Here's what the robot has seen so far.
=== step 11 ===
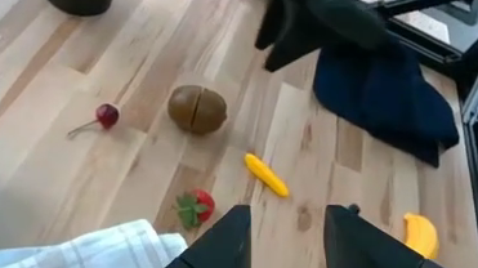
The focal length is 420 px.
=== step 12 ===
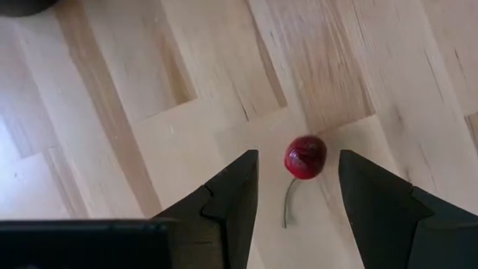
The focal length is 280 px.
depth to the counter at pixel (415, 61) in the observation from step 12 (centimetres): 15.4
